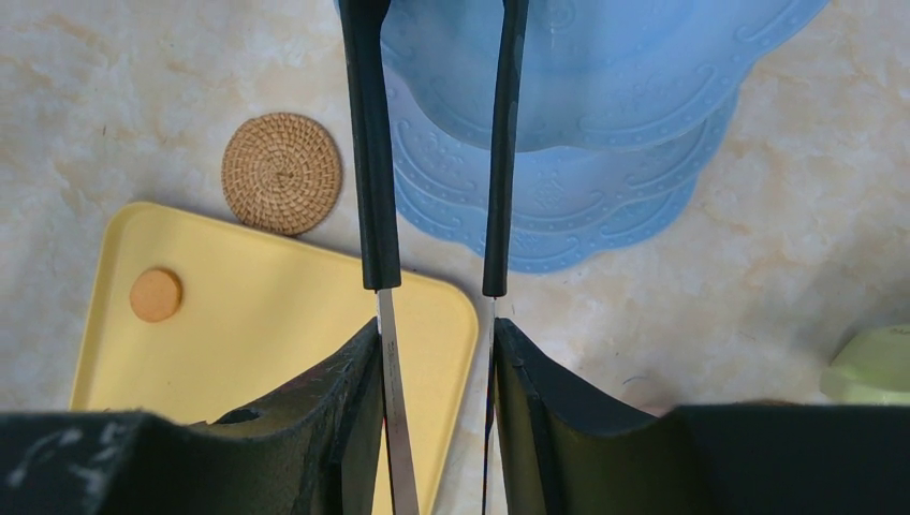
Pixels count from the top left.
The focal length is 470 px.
**Question:** In cm, what is the displacement from the camera's optical center to the orange cookie? Use the axes x right, y up, z backward.
**Answer:** (-23.9, -2.7, -36.7)

